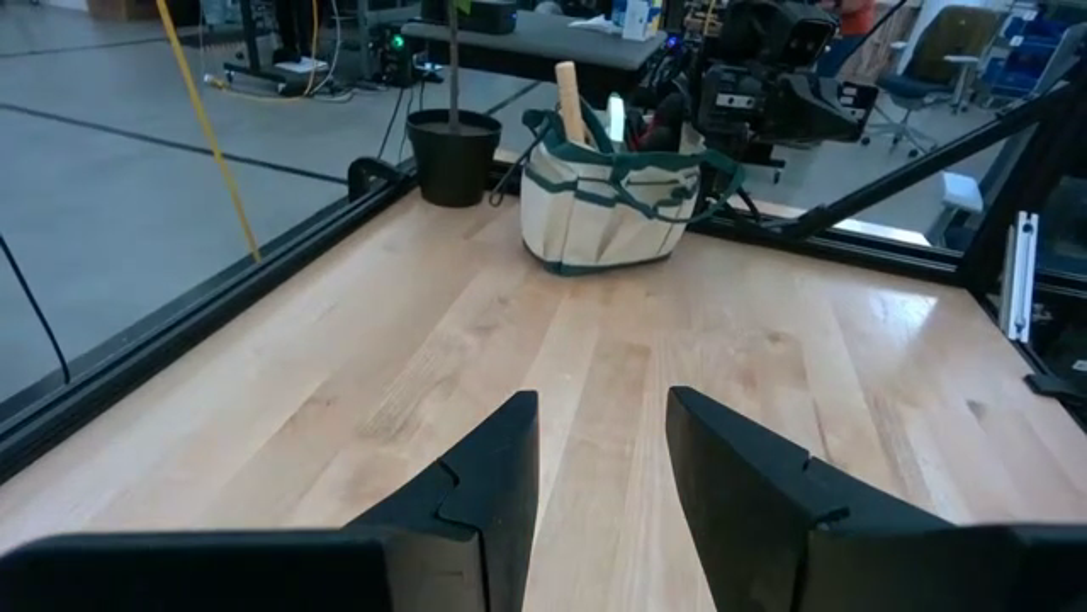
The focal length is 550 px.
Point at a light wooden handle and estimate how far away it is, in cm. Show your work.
Location: (564, 68)
Opposite edges: (563, 61), (575, 142)
Size in pixels = √((575 − 563)² + (142 − 61)²) = 82 px
True size ≈ 6.9 cm
Distance = focal length × true size / size in pixels = 550 × 6.9 / 82 = 46.3 cm
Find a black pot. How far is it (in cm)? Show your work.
Location: (454, 155)
Opposite edges: (415, 158), (491, 158)
Size in pixels = 491 − 415 = 76 px
True size ≈ 9.3 cm
Distance = focal length × true size / size in pixels = 550 × 9.3 / 76 = 67.3 cm
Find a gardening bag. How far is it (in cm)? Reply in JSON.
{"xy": [605, 198], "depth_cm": 52.5}
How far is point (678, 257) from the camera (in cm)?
65.6
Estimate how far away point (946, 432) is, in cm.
44.3
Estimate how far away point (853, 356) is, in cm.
52.2
